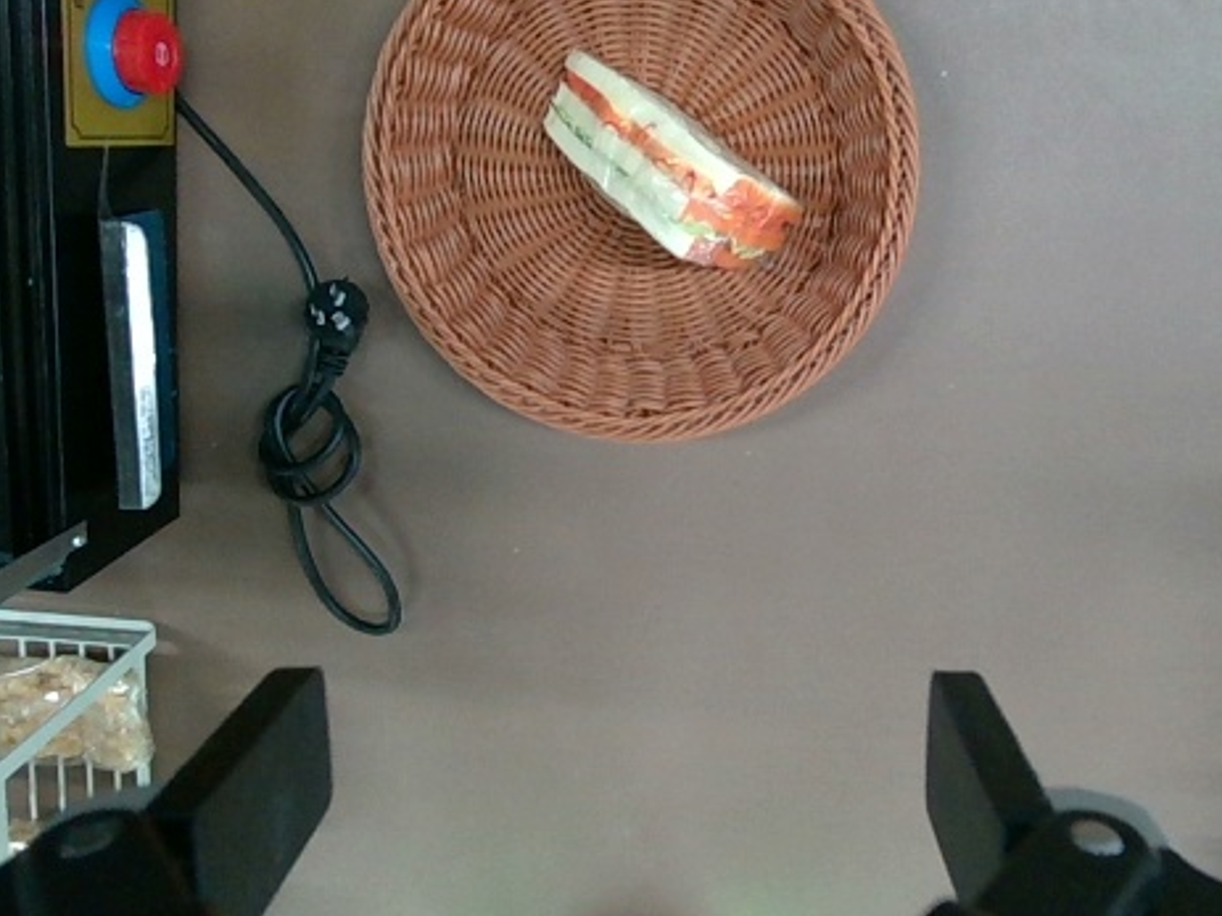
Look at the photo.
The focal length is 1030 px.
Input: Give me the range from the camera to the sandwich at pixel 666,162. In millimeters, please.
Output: The sandwich at pixel 666,162 sits about 481 millimeters away.
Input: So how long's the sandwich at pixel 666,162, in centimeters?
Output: 14.5 centimeters, roughly.
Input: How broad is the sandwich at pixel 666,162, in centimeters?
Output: 5.4 centimeters
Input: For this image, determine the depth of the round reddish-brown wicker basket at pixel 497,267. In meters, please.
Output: 0.593 meters or so.
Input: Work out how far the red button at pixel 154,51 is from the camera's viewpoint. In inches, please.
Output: Roughly 20.3 inches from the viewpoint.
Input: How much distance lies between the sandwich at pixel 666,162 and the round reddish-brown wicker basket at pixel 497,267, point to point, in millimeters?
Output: About 157 millimeters, straight-line.
